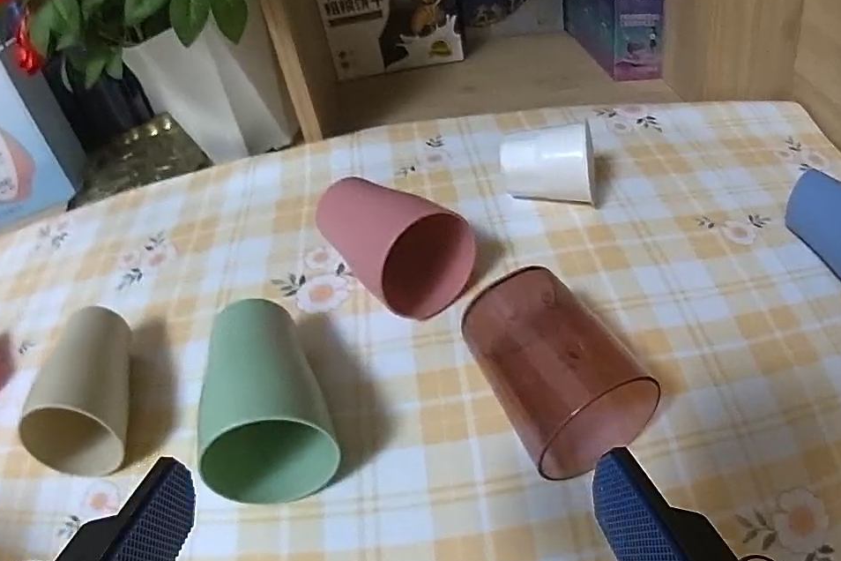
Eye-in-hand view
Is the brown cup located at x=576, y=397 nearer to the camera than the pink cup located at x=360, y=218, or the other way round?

Looks like the brown cup.

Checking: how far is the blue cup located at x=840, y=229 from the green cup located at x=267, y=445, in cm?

They're about 41.0 cm apart.

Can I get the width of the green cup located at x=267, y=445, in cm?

My estimate is 6.2 cm.

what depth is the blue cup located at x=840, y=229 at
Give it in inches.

Close to 11.1 in.

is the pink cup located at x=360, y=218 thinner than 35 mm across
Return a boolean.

false

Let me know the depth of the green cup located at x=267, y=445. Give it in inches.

11.9 in or so.

